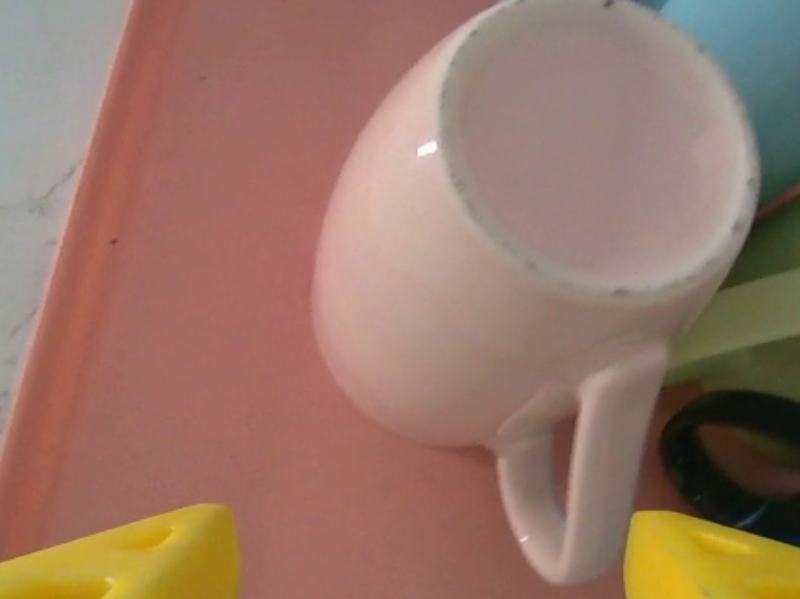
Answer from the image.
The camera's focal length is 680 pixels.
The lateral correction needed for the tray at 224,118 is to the left.
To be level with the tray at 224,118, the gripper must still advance 0.132 m.
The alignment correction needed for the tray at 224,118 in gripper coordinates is 0.062 m left and 0.031 m up.
